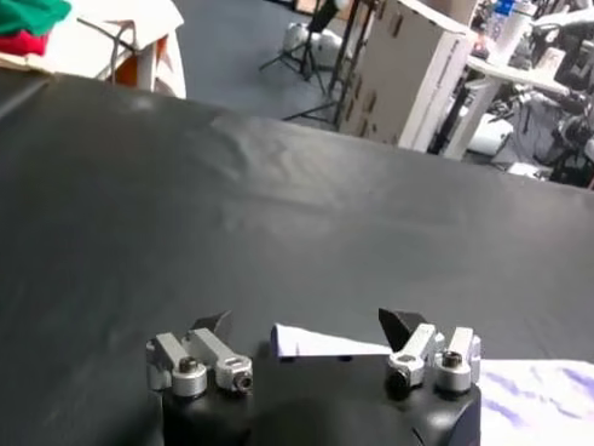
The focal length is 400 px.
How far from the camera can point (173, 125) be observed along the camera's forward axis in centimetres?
47.1

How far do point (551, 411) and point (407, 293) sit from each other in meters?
0.128

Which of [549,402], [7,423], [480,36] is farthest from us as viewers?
[480,36]

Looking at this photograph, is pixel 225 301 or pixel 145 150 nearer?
pixel 225 301

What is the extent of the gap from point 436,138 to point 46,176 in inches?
97.89

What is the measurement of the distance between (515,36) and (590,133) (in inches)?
36.42

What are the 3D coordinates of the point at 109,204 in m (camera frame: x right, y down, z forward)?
(-0.162, -0.016, 0.340)

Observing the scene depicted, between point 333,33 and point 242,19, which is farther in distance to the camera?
point 242,19

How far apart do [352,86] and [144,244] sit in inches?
69.02

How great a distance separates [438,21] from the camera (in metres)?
1.209

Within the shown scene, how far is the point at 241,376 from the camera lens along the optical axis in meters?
0.152

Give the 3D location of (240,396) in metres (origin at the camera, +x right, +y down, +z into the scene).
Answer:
(-0.021, 0.065, 0.149)

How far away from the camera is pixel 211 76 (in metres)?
2.786

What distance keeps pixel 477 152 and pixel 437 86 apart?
186.5cm

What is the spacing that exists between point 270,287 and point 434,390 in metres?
0.175

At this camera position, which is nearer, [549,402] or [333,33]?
[549,402]

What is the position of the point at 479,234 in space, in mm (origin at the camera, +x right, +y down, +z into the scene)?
(209, 13, 456)

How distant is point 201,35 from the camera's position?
11.458ft

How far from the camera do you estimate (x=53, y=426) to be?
19.9 cm

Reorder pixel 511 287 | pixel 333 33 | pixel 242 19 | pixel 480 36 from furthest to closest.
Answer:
pixel 242 19, pixel 333 33, pixel 480 36, pixel 511 287

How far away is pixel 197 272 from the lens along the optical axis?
305 millimetres

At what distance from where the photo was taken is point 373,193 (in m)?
0.467

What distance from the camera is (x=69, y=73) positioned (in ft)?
1.676
